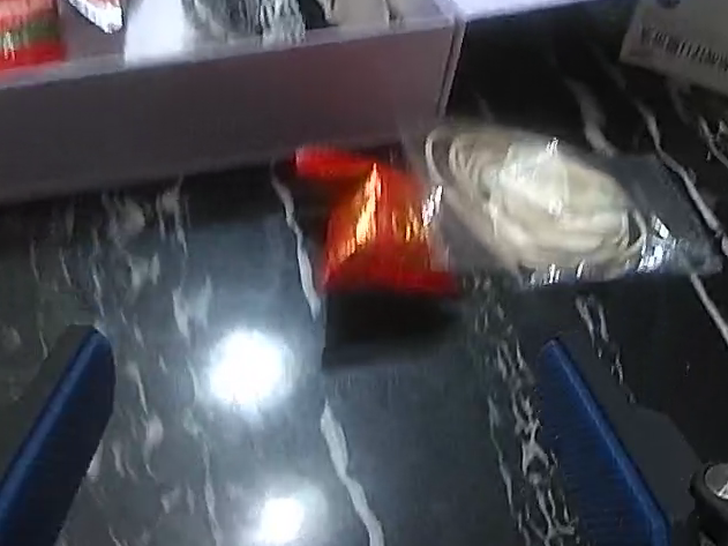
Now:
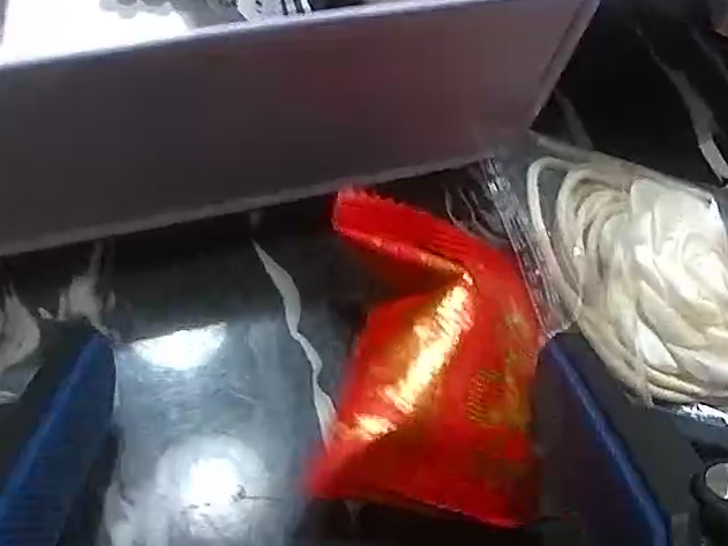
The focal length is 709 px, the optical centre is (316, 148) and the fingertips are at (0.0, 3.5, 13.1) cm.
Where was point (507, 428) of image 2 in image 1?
[416, 242]
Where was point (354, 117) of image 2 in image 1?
[323, 102]
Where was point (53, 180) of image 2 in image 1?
[156, 130]
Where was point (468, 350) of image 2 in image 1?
[386, 203]
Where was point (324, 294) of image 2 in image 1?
[305, 205]
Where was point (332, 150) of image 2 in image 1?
[313, 123]
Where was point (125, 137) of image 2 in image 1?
[195, 107]
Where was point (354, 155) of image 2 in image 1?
[325, 128]
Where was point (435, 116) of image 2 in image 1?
[376, 106]
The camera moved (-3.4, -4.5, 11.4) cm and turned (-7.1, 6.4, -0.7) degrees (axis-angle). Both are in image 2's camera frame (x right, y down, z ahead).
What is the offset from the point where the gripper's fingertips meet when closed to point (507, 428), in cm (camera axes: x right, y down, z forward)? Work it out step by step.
In image 1: (416, 242)
Lens distortion: too large to triangulate
Depth by eye ≈ 11.2 cm
Right of the camera ≈ 3.3 cm
Down from the camera ≈ 4.8 cm
From the fingertips = (right, down, depth) - fingertips = (3.3, 4.8, 11.2) - (0.0, 3.5, 13.1) = (3.3, 1.3, -1.9) cm
Is that point where the fingertips would close? maybe
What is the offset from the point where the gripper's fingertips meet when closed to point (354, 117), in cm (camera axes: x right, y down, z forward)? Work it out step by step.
In image 1: (323, 102)
Lens distortion: small
Corrected for the turn = (323, 102) rotated by (7.1, -6.4, 0.7) degrees = (244, 12)
Shift in x = 244 - 354 = -110 px
Pixels from centre = 244 - 316 = -72 px
Depth = (focal length × move right - pixels from centre × move ahead) / shift = (709 × (-3.4) - (-72) × 11.4) / (-110) = (-2410.6 - (-820.8)) / (-110) = -1589.8 / (-110) = 14.5 cm
Right of the camera = (x - centre x) × depth / focal length = (354 - 316) × 14.5 / 709 = 0.8 cm
Down from the camera = (y - centre y) × depth / focal length = (117 - 148) × 14.5 / 709 = -0.6 cm
From the fingertips = (right, down, depth) - fingertips = (0.8, -0.6, 14.5) - (0.0, 3.5, 13.1) = (0.8, -4.1, 1.4) cm
Is that point where the fingertips would close? no
